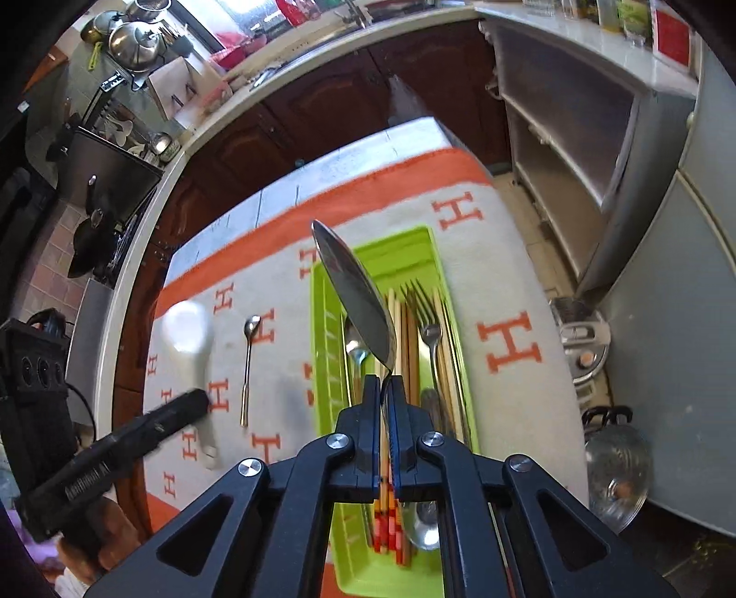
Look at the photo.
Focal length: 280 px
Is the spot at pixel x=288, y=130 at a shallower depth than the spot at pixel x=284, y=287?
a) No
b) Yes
a) No
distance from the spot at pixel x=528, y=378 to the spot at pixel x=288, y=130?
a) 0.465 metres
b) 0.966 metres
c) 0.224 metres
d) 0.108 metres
b) 0.966 metres
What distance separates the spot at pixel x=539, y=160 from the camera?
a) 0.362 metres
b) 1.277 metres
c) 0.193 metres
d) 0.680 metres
d) 0.680 metres
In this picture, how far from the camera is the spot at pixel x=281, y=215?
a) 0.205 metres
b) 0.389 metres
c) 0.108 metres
b) 0.389 metres
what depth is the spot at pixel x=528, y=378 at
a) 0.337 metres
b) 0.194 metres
b) 0.194 metres
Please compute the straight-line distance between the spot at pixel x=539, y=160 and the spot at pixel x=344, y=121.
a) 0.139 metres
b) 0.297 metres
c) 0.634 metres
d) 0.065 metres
c) 0.634 metres
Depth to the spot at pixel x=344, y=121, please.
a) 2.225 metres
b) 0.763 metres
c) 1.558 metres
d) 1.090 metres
b) 0.763 metres
